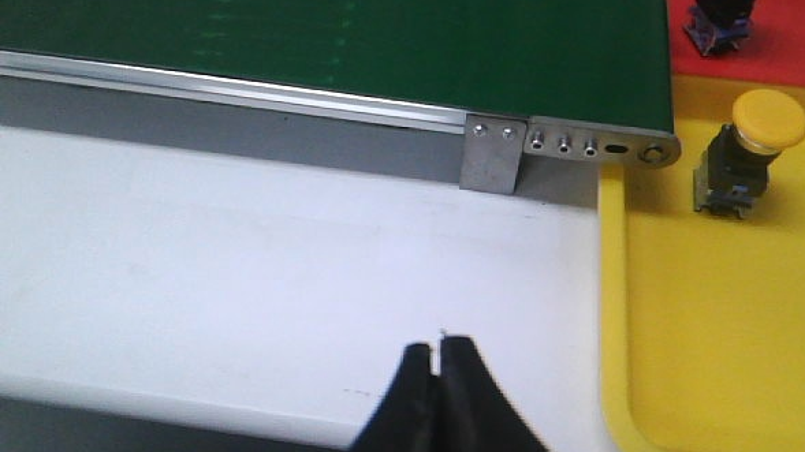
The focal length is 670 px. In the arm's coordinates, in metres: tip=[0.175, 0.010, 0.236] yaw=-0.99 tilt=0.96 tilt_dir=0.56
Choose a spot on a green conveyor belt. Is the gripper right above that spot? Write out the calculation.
Green conveyor belt: pixel (489, 23)
Where the gripper would land: below the picture
Error right in the picture ≈ 0.034 m
Error up in the picture ≈ 0.268 m
Picture right, in the arm's axes = (cos(yaw), sin(yaw)) = (cos(-0.99), sin(-0.99)) = (0.549, -0.836)
Picture up, in the arm's axes = (-sin(yaw), cos(yaw)) = (0.836, 0.549)
Move = error right × picture right + error up × picture up = 0.034 × (0.549, -0.836) + 0.268 × (0.836, 0.549) = (0.243, 0.119) m
Target = tip + move = (0.175, 0.010) + (0.243, 0.119) = (0.418, 0.129) m
Length of the move = √(0.243² + 0.119²) = 0.271 m
Lined up (within 0.02 m)? 0.271 ≥ 0.02, so no
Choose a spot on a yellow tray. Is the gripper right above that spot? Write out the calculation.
Yellow tray: pixel (740, 321)
Where the gripper would land: below the picture
Error right in the picture ≈ 0.165 m
Error up in the picture ≈ 0.114 m
Picture right, in the arm's axes = (cos(yaw), sin(yaw)) = (cos(-0.99), sin(-0.99)) = (0.549, -0.836)
Picture up, in the arm's axes = (-sin(yaw), cos(yaw)) = (0.836, 0.549)
Move = error right × picture right + error up × picture up = 0.165 × (0.549, -0.836) + 0.114 × (0.836, 0.549) = (0.186, -0.075) m
Target = tip + move = (0.175, 0.010) + (0.186, -0.075) = (0.361, -0.065) m
Length of the move = √(0.186² + (-0.075)²) = 0.201 m
Lined up (within 0.02 m)? 0.201 ≥ 0.02, so no
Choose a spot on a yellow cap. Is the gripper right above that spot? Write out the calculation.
Yellow cap: pixel (770, 119)
Where the gripper would land: below the picture
Error right in the picture ≈ 0.172 m
Error up in the picture ≈ 0.191 m
Picture right, in the arm's axes = (cos(yaw), sin(yaw)) = (cos(-0.99), sin(-0.99)) = (0.549, -0.836)
Picture up, in the arm's axes = (-sin(yaw), cos(yaw)) = (0.836, 0.549)
Move = error right × picture right + error up × picture up = 0.172 × (0.549, -0.836) + 0.191 × (0.836, 0.549) = (0.254, -0.039) m
Target = tip + move = (0.175, 0.010) + (0.254, -0.039) = (0.429, -0.029) m
Length of the move = √(0.254² + (-0.039)²) = 0.257 m
Lined up (within 0.02 m)? 0.257 ≥ 0.02, so no
